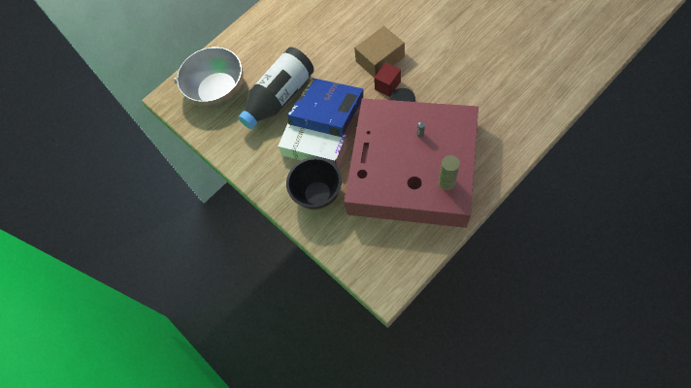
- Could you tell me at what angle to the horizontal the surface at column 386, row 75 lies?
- 0°.
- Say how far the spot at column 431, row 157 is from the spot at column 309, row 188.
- 8 in.
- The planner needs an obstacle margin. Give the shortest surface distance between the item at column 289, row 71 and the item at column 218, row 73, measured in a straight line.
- 1 in.
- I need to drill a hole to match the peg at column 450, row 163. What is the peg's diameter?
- 1 in.
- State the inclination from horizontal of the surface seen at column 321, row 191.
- 0°.
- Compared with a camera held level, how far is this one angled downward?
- 64°.
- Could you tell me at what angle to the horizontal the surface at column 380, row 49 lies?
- 0°.
